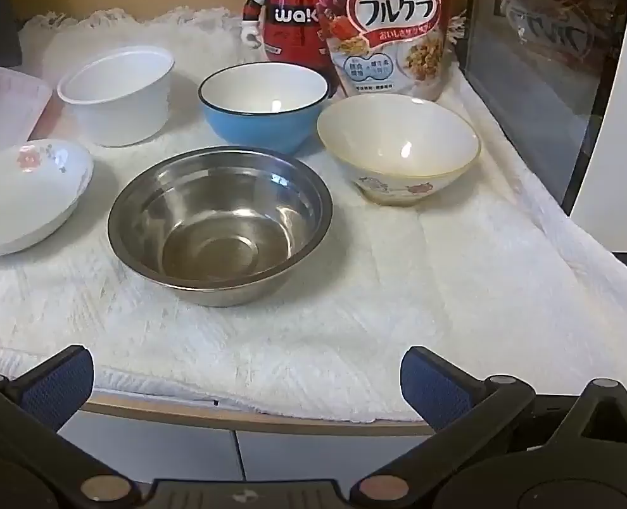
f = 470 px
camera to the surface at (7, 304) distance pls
0.336 m, roughly.
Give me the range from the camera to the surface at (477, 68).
About 0.559 m from the camera.
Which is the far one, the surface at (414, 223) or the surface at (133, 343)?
The surface at (414, 223) is farther.
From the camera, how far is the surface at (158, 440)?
The depth is 0.309 m.
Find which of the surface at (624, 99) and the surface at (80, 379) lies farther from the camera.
The more distant is the surface at (624, 99).
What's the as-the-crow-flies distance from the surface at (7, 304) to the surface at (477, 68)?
Looks like 0.595 m.
